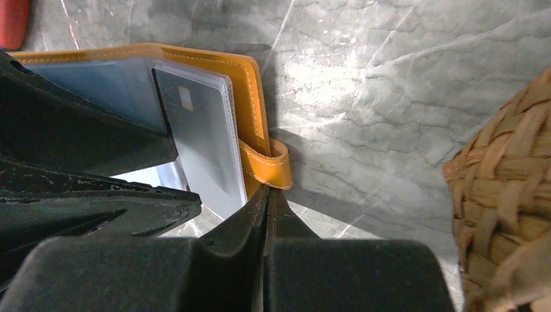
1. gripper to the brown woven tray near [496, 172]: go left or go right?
right
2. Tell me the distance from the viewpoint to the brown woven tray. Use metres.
0.061
